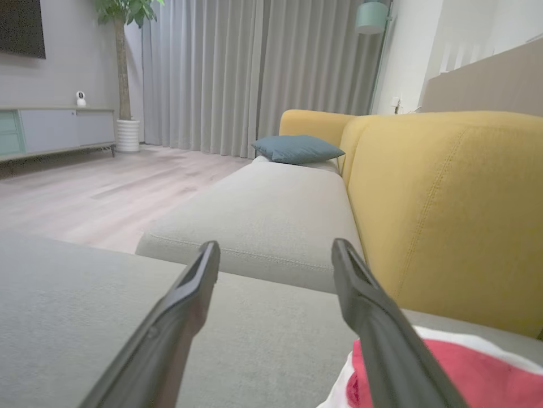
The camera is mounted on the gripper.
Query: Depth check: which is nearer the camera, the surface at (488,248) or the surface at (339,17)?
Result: The surface at (488,248).
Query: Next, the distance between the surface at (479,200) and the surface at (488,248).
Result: Around 9cm.
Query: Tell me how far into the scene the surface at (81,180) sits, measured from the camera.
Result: Around 215cm.
